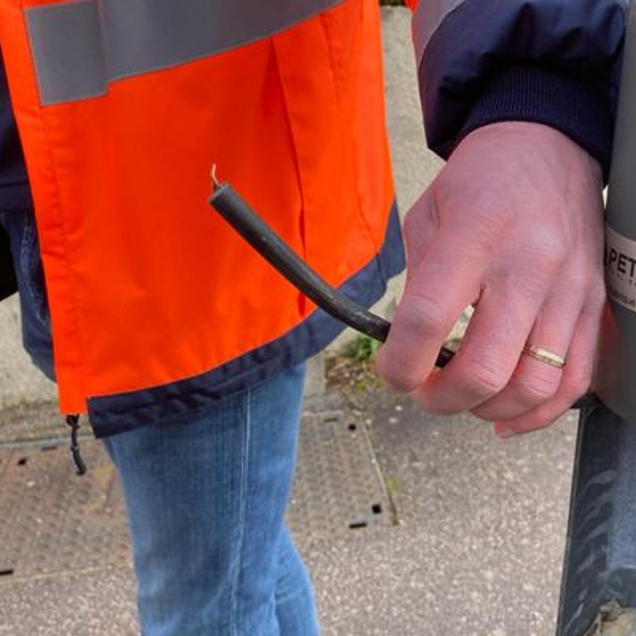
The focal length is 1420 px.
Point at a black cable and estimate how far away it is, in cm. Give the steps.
Pixel: (306, 272)
Opposite edges: (210, 202), (585, 406)
Apparent span = sqrt((585 - 210)**2 + (406 - 202)**2) = 427 px
Actual span ~ 18.5 cm
Distance = focal length * actual span / apparent span = 1420 * 18.5 / 427 = 61.5 cm
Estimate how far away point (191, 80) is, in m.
0.784
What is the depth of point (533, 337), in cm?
63.6
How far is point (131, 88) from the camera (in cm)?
76.9
